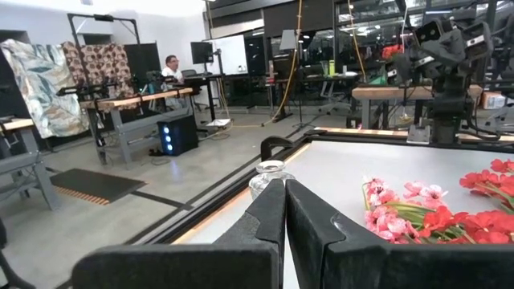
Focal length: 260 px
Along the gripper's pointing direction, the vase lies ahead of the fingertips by 0.262 m.
